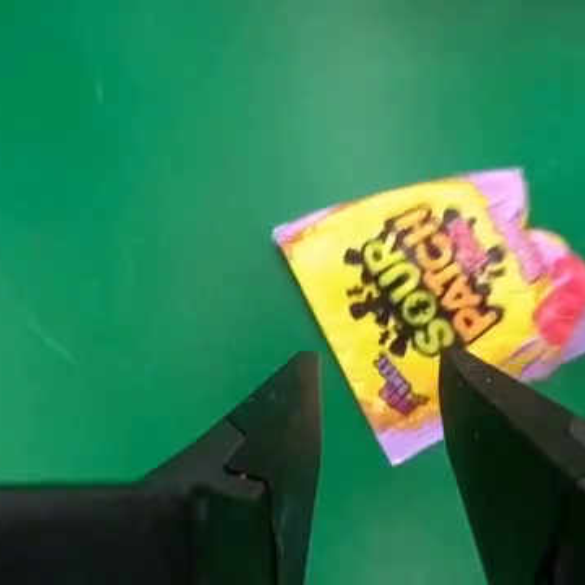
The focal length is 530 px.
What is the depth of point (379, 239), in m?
0.143
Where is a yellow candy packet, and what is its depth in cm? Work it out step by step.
Location: (441, 301)
Opposite edges: (332, 349), (545, 232)
Size in pixels = sqrt((545 - 332)**2 + (349 - 232)**2) = 243 px
Actual size ~ 6.6 cm
Depth = focal length * actual size / size in pixels = 530 * 6.6 / 243 = 14.4 cm
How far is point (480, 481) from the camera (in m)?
0.084
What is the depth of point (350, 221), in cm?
14.6
